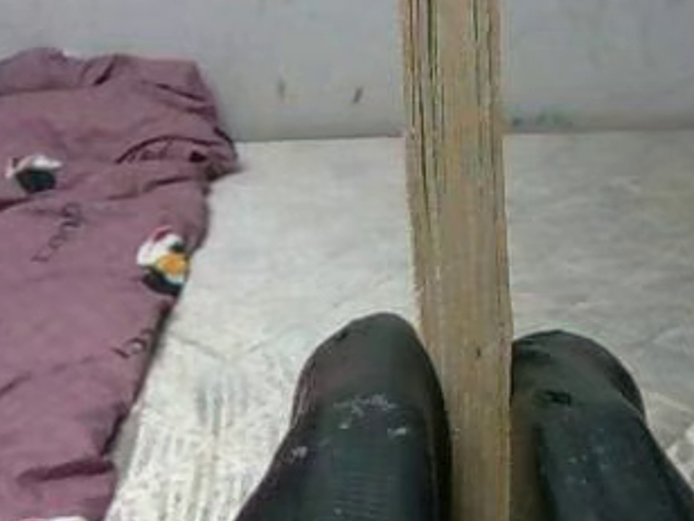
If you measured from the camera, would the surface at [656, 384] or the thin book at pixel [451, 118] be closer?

The thin book at pixel [451, 118] is nearer the lens.

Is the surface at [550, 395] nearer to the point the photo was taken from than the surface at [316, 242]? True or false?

True

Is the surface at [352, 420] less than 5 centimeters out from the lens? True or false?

False

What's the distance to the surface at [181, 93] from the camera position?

The camera is 136.1 centimeters from the surface at [181, 93].

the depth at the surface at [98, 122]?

Its depth is about 128.1 centimeters.

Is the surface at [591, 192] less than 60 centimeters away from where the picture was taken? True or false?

False

